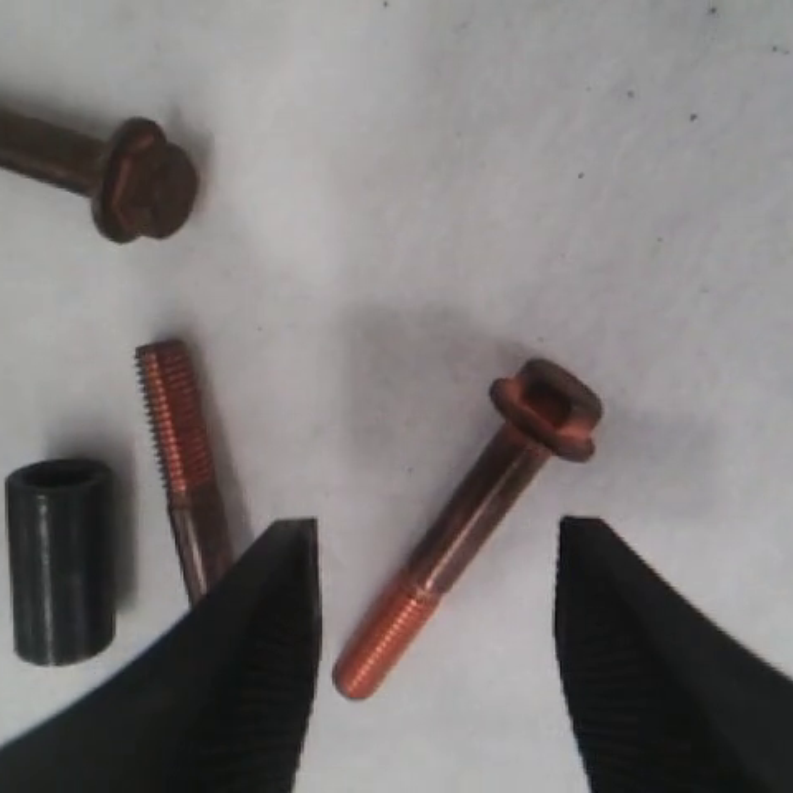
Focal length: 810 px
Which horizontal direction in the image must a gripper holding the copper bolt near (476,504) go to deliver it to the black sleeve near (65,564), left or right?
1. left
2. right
1. left
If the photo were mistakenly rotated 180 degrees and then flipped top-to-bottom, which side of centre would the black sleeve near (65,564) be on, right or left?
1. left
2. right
2. right
